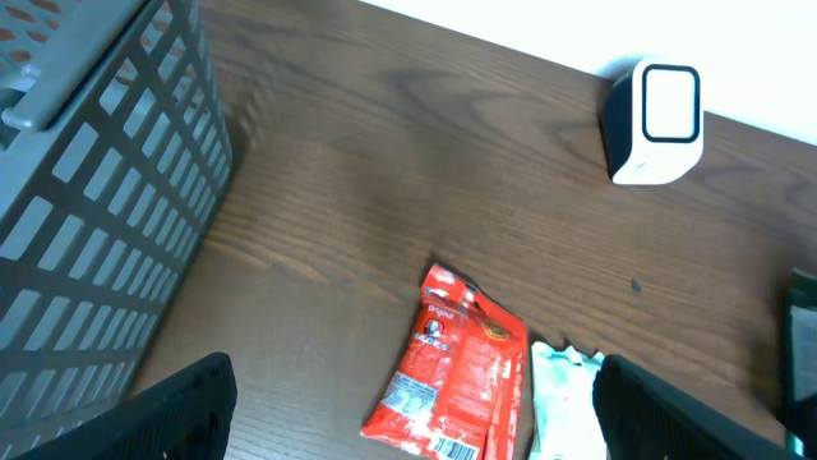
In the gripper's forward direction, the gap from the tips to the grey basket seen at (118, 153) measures 133 mm.
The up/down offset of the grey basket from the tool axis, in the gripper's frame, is 15 mm up.
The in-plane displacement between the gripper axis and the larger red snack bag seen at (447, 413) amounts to 32 mm right and 231 mm down.
